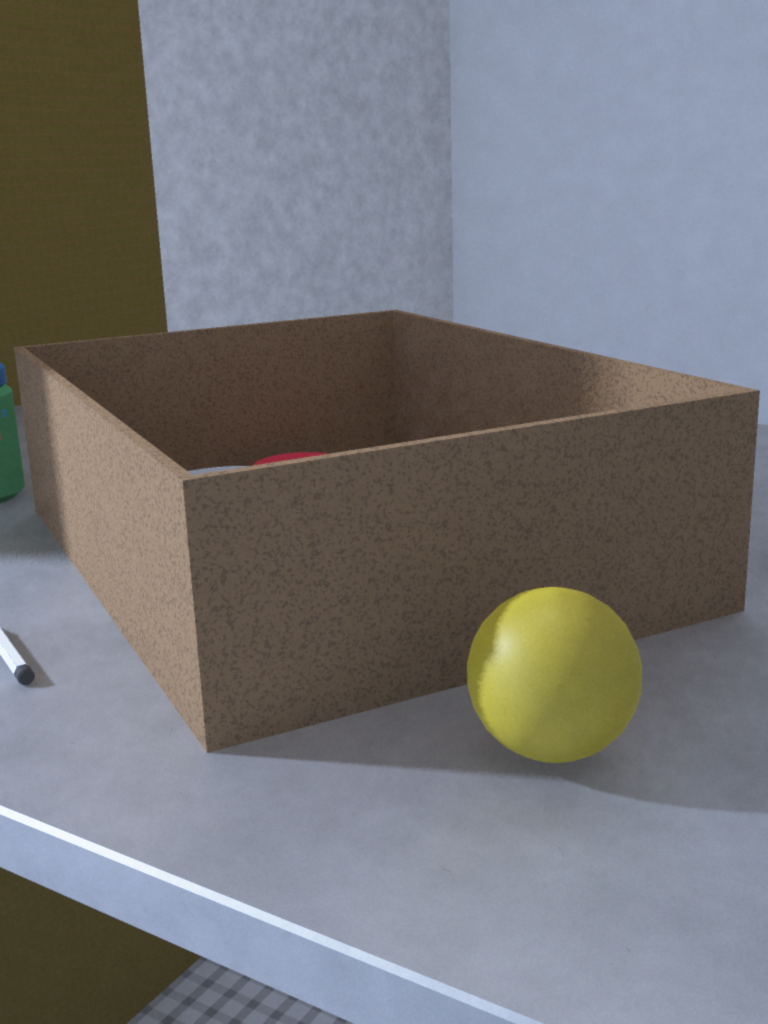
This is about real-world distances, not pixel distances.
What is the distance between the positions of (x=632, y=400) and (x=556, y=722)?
276 millimetres

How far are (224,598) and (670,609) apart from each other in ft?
0.80

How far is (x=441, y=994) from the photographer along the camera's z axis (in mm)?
335

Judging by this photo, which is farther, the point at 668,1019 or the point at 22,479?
the point at 22,479

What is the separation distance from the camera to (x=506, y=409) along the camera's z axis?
76.8 cm

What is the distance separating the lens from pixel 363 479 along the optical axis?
18.60 inches

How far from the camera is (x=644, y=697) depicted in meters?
0.51

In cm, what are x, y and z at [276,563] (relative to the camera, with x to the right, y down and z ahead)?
(-4.5, 2.1, 46.4)

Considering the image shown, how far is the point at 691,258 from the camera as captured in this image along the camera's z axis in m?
4.35

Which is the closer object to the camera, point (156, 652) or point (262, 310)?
point (156, 652)

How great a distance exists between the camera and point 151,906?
40.1 cm

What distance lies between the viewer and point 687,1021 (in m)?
0.32

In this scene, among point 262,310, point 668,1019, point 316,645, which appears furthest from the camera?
point 262,310

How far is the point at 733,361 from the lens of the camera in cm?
431.2

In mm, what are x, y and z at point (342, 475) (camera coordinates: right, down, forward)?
(-17, -15, 467)

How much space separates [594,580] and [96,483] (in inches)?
10.40

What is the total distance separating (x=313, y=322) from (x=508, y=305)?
4.38 meters
